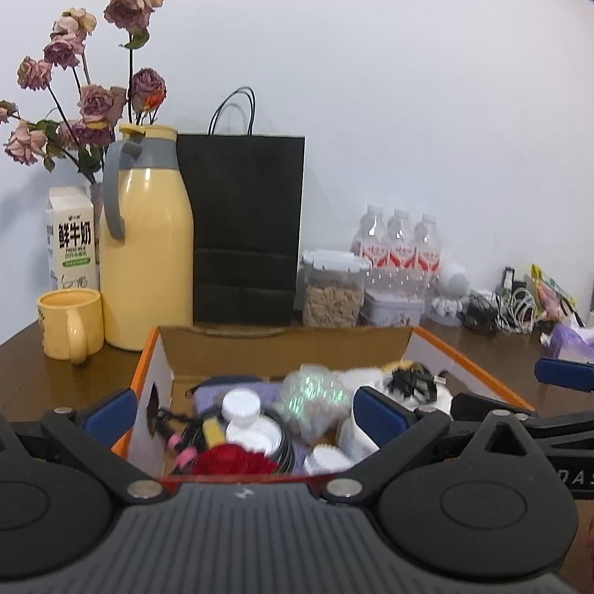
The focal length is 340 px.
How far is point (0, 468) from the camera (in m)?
0.053
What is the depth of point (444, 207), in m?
0.639
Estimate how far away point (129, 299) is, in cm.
43.9
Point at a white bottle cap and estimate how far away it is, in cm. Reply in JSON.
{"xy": [241, 403], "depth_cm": 25.2}
